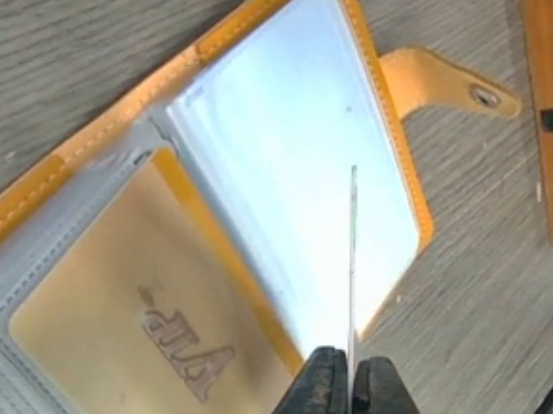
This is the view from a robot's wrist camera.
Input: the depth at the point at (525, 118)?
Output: Approximately 33.6 cm
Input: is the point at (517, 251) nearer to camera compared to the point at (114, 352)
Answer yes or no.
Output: No
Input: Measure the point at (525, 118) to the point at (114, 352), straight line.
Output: Approximately 22.2 cm
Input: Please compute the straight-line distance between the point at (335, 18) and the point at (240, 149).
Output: Approximately 4.8 cm
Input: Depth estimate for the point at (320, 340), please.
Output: Approximately 21.8 cm
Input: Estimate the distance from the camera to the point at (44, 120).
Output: Approximately 17.5 cm
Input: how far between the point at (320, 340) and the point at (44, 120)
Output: Approximately 9.0 cm
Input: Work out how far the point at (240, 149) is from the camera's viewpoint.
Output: Approximately 20.1 cm
